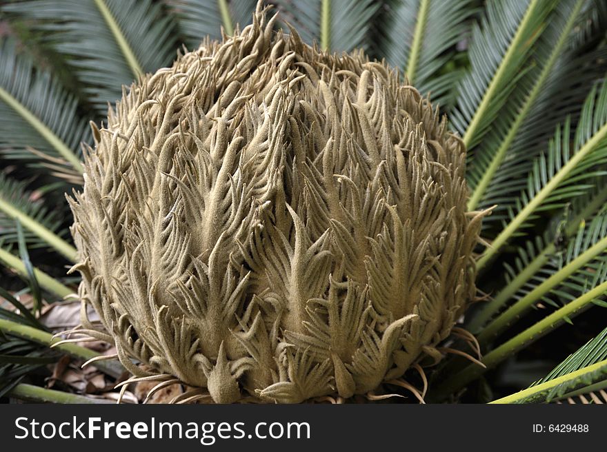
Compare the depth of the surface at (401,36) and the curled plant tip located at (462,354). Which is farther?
the surface at (401,36)
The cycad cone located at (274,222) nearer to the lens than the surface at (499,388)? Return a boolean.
true
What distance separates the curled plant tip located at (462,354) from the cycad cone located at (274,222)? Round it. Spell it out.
twenty centimetres
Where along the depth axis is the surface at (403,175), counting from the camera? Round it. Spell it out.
seventy-six centimetres
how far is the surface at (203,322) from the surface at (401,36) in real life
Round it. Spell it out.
fifty-one centimetres
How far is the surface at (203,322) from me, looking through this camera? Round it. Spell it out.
seventy-three centimetres
